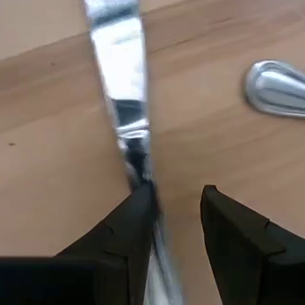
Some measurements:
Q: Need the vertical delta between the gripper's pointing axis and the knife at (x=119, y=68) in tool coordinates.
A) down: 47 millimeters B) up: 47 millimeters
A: B) up: 47 millimeters
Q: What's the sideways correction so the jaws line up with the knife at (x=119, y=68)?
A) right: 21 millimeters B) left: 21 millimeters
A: B) left: 21 millimeters
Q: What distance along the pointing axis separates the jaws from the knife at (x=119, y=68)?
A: 17 millimeters
